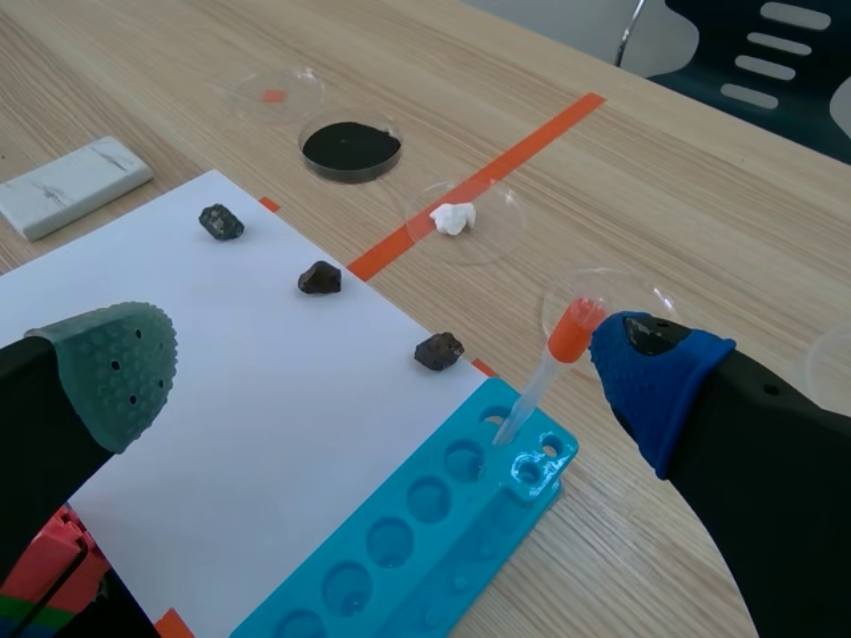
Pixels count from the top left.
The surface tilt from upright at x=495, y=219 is 90°.
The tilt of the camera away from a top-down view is 35°.
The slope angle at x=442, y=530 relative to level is 4°.
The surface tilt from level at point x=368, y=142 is 1°.
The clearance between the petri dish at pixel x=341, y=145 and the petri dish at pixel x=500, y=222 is 34 mm.
